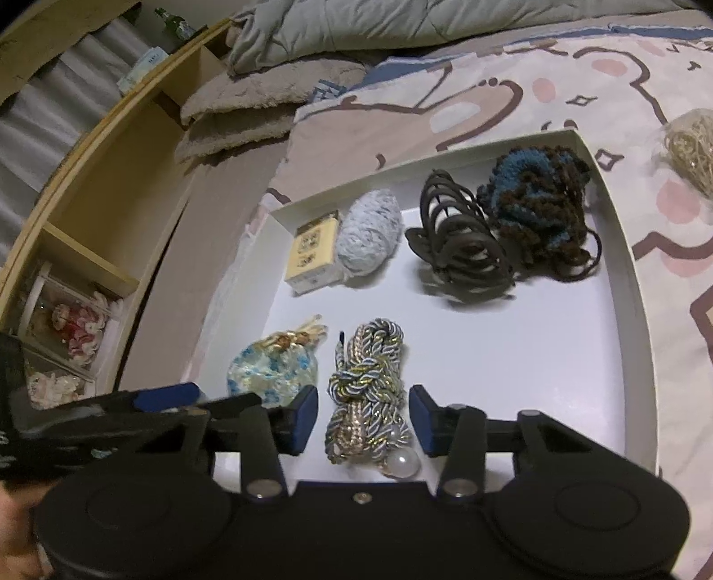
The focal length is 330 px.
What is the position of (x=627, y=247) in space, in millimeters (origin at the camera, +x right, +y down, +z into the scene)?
(140, -24, 131)

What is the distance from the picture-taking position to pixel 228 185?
0.620 metres

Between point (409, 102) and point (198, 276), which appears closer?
point (409, 102)

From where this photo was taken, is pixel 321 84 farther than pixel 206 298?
Yes

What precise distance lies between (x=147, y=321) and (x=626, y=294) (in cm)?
66.5

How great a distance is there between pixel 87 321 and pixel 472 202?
712 mm

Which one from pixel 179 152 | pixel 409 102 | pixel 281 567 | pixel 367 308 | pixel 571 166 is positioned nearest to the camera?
pixel 281 567

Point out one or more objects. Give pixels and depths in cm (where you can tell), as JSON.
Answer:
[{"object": "cord", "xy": [367, 388]}, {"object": "tray", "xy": [624, 250], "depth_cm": 13.6}, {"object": "wooden shelf", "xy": [88, 222], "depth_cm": 64.0}]

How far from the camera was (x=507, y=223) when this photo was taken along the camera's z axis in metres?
0.193

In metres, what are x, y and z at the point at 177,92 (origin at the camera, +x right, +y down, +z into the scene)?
(-0.602, -0.672, 0.868)

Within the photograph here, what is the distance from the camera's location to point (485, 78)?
34.0 cm

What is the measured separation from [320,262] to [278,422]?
0.205 m

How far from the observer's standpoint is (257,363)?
0.262 meters

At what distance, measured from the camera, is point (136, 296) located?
1.872ft

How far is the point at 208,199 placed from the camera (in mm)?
635

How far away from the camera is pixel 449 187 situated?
0.698ft

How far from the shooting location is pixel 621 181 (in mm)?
191

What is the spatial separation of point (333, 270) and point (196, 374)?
7.40 inches
